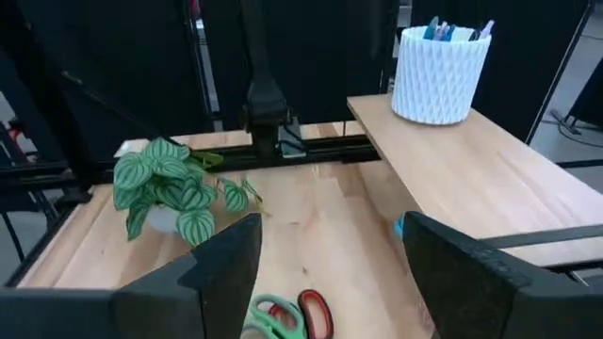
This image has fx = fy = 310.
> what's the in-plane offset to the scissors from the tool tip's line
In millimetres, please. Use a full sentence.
You point straight at the scissors after moving 50 mm to the left and 230 mm down.
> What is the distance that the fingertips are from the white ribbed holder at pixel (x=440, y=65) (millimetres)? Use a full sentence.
Distance from the claw tips to the white ribbed holder is estimated at 378 mm.
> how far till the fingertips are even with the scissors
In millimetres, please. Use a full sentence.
The scissors lie ahead of the gripper tips, along the gripper axis, by 170 mm.
